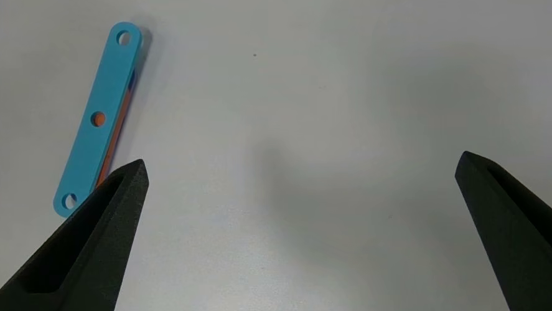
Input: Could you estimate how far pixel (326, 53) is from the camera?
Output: 236 millimeters
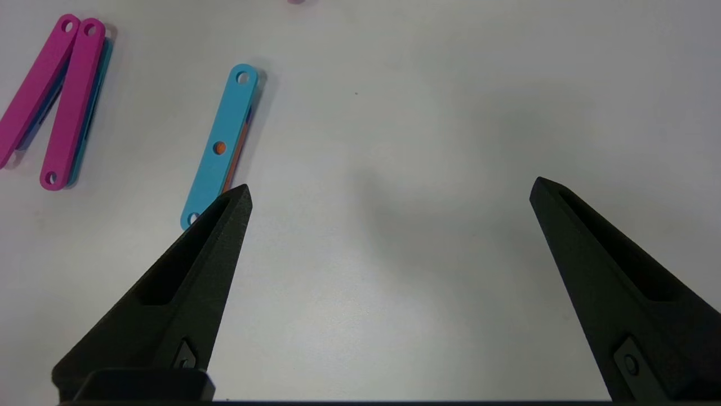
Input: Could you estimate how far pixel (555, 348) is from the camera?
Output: 212 millimeters
